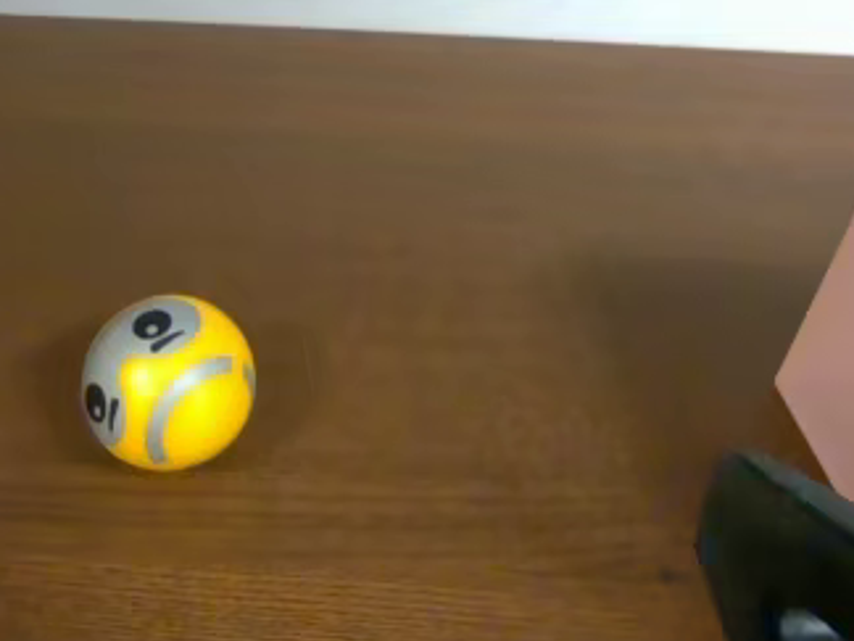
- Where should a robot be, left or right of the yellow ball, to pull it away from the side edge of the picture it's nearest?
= right
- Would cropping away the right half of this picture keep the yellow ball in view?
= yes
